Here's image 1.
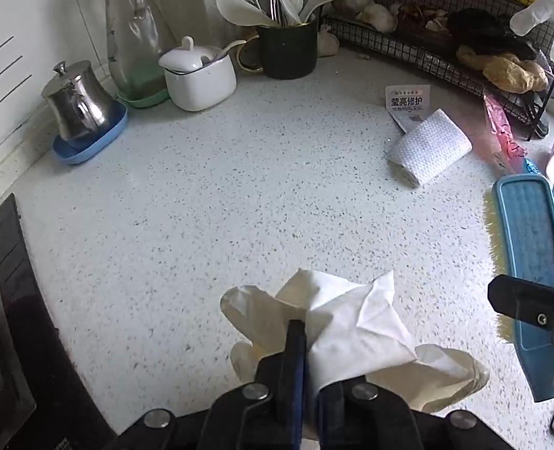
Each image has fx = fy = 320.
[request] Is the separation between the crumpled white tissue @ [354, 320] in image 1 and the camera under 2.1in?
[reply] no
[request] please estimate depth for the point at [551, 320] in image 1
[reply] about 3.0in
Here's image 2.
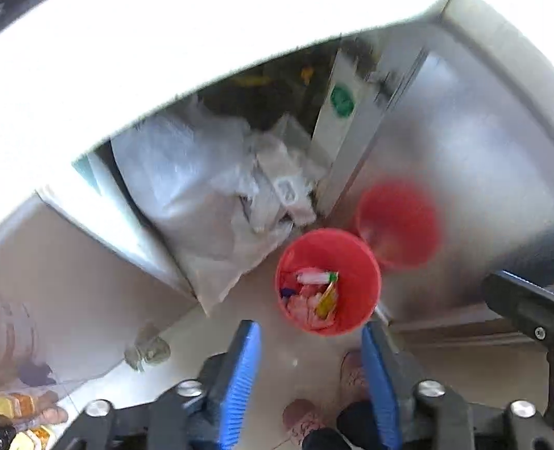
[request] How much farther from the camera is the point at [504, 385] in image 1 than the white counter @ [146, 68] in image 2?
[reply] 1.8in
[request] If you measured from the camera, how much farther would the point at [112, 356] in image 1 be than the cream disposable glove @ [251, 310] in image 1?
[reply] about 3.6in
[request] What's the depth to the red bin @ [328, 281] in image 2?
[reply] about 32.2in
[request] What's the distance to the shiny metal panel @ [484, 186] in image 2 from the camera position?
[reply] about 11.5in
